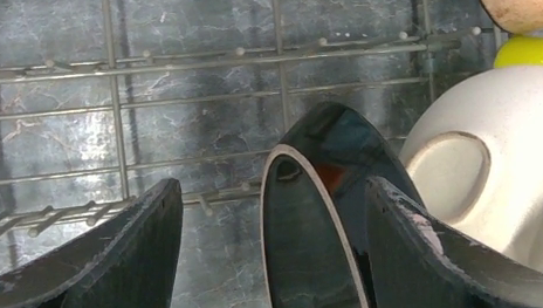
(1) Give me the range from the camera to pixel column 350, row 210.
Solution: 18.0 cm.
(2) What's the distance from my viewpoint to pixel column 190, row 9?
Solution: 35.5 cm.
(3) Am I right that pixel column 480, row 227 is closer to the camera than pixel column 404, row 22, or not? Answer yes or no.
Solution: Yes.
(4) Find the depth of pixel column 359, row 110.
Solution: 38.3 cm.
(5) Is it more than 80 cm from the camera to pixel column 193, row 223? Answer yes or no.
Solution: No.
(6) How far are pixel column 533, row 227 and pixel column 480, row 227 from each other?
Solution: 2.2 cm.
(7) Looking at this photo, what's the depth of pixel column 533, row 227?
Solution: 22.0 cm.
